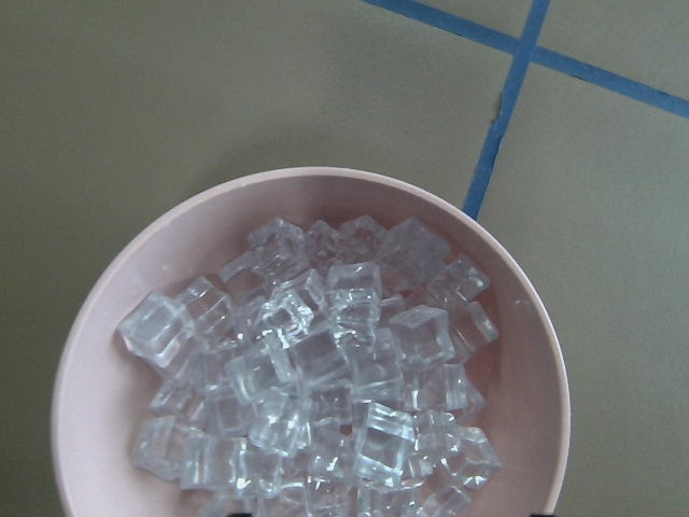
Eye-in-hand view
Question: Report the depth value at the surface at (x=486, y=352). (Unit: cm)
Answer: 24.0

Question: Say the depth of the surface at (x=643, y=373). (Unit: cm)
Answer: 29.8

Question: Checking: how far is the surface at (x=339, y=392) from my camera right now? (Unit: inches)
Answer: 9.1

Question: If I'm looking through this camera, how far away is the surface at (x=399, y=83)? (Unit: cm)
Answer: 28.9

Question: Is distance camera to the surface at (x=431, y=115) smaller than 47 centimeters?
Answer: Yes

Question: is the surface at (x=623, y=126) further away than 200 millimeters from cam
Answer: Yes

